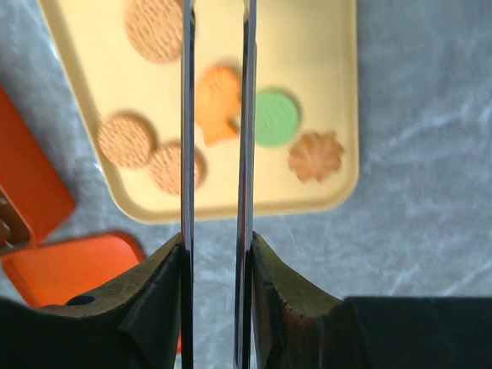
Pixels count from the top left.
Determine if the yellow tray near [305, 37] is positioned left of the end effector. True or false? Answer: False.
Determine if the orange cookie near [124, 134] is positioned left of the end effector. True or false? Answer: True.
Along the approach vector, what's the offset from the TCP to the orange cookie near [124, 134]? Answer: 141 millimetres.
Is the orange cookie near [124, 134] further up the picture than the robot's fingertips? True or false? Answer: True.
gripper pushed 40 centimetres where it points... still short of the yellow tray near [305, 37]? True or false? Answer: False.
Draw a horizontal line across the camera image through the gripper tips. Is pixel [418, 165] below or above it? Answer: Above.
